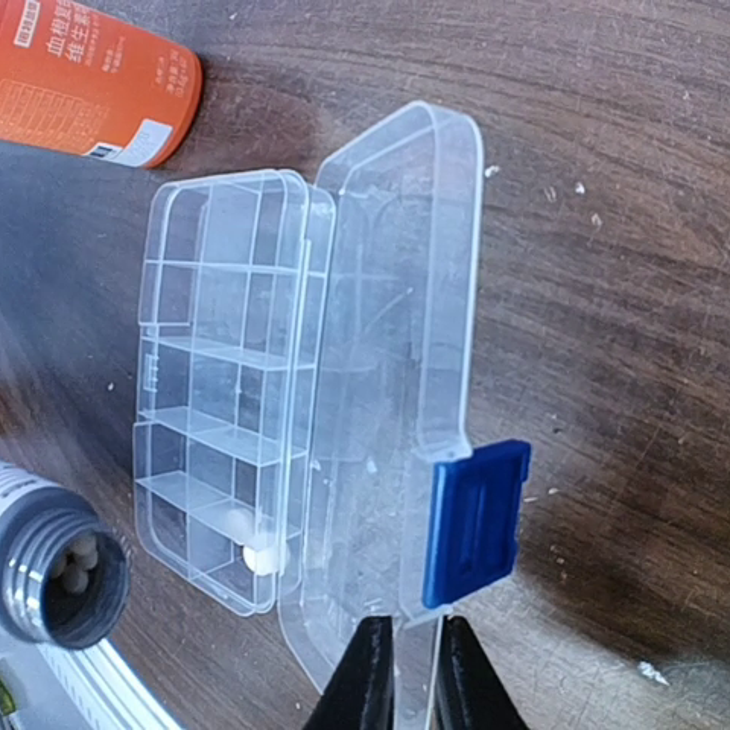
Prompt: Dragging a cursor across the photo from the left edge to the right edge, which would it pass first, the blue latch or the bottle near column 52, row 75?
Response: the bottle

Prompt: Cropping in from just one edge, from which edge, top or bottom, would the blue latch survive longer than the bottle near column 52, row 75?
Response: top

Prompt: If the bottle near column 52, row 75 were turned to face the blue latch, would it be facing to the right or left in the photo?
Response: right

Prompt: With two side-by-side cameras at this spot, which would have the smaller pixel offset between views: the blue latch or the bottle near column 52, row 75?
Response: the bottle

